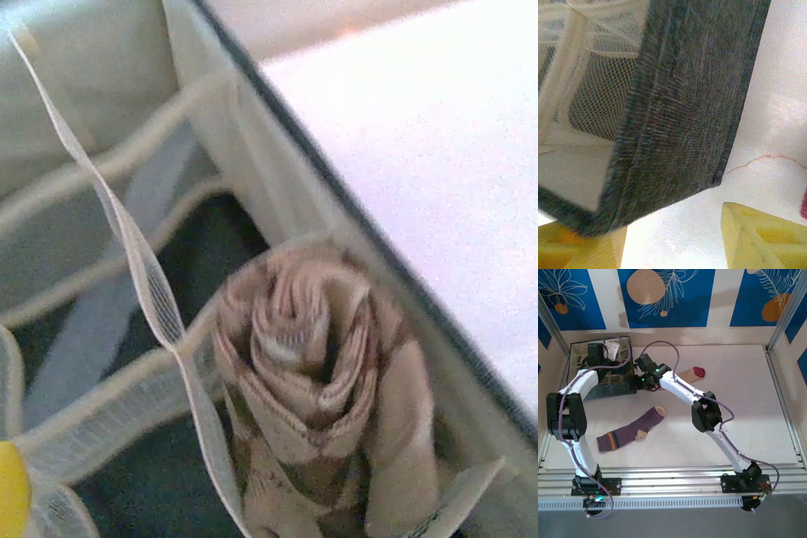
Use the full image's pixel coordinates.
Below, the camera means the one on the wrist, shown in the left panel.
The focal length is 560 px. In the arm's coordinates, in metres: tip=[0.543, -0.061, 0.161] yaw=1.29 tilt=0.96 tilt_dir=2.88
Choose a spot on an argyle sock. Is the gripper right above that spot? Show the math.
Argyle sock: pixel (320, 421)
Going straight down, the gripper lands at: (315, 512)
Error right in the picture: about 0.001 m
Error up in the picture: about 0.020 m
Picture right, in the arm's axes = (cos(yaw), sin(yaw)) = (cos(1.29), sin(1.29)) = (0.277, 0.961)
Picture up, in the arm's axes = (-sin(yaw), cos(yaw)) = (-0.961, 0.277)
Move = error right * picture right + error up * picture up = 0.001 * (0.277, 0.961) + 0.020 * (-0.961, 0.277) = (-0.019, 0.007) m
New position = tip + move = (0.543, -0.061) + (-0.019, 0.007) = (0.524, -0.054) m
Length of the move = sqrt((-0.019)^2 + 0.007^2) = 0.02025 m
Lined up (within 0.02 m)? 0.02025 >= 0.02, so no
